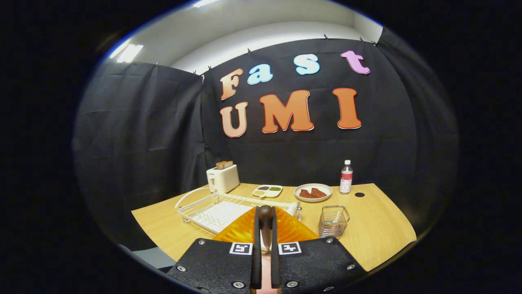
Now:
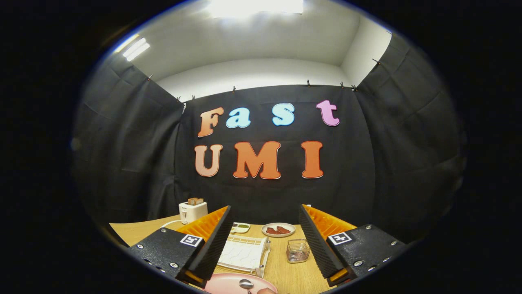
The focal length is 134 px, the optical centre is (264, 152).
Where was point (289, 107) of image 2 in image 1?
[312, 57]
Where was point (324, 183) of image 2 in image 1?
[363, 134]
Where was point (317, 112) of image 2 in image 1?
[344, 61]
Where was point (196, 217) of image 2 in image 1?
[225, 184]
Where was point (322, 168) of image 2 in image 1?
[360, 118]
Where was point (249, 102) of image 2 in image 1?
[267, 58]
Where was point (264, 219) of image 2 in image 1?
[300, 178]
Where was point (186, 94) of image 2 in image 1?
[202, 67]
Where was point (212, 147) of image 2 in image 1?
[237, 106]
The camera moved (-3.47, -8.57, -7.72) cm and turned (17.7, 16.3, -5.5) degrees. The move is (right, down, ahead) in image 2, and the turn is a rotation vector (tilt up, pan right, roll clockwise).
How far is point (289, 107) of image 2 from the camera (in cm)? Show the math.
In image 1: (312, 57)
Lens distortion: too large to triangulate
Estimated depth ~ 103.8 cm
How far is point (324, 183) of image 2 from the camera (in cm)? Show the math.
In image 1: (363, 134)
Lens distortion: too large to triangulate
Estimated depth ~ 81.8 cm
